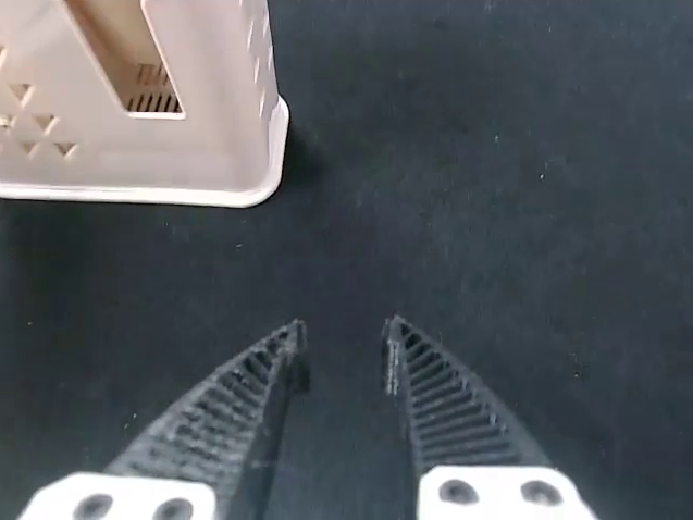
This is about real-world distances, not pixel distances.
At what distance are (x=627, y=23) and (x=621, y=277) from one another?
14.6cm

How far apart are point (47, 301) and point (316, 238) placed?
0.113 m

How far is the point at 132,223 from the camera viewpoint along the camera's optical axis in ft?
0.712

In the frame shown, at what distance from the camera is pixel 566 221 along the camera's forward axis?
214 mm

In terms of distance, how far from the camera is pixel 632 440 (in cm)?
18.0

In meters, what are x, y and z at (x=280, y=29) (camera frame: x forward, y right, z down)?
(0.261, -0.035, -0.122)

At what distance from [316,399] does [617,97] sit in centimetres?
20.0

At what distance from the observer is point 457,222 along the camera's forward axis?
0.704ft

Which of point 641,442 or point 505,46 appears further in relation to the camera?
point 505,46

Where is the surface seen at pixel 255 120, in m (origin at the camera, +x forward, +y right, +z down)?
(0.197, -0.037, -0.056)

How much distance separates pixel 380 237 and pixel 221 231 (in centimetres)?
6.9

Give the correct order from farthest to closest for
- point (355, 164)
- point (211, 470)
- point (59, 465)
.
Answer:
1. point (355, 164)
2. point (59, 465)
3. point (211, 470)

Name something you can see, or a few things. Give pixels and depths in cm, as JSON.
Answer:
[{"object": "basket", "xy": [162, 120], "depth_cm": 18.9}]

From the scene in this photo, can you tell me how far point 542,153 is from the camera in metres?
0.227

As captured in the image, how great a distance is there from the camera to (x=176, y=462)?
3.32 inches

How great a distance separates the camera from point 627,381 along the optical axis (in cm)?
18.8

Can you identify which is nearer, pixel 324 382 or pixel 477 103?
pixel 324 382

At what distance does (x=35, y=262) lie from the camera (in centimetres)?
20.9
